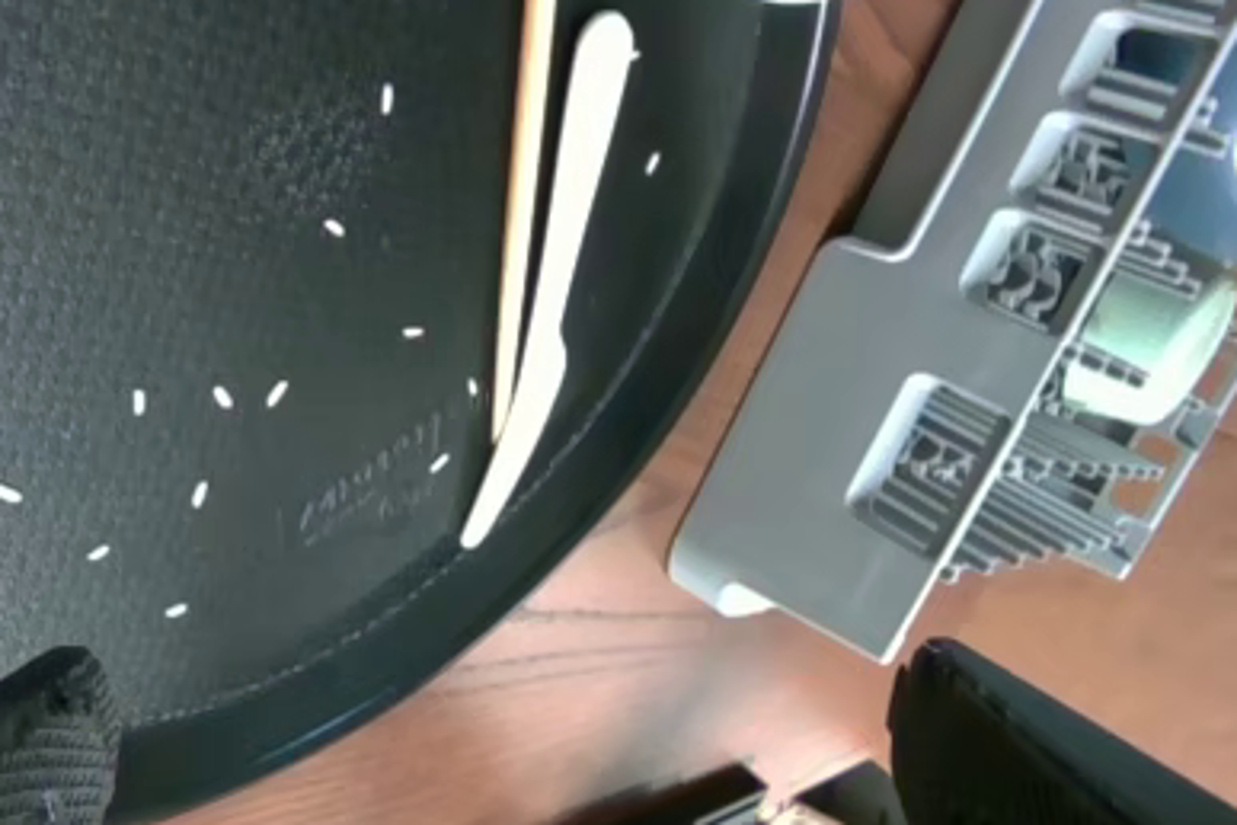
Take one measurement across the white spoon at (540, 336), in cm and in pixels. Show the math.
Real size ≈ 16.6 cm
Endpoints: (497, 520), (616, 15)
Apparent size = √((616 − 497)² + (520 − 15)²) = 519 px
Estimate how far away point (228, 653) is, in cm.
29.4
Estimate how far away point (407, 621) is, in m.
0.34
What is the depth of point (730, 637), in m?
0.56
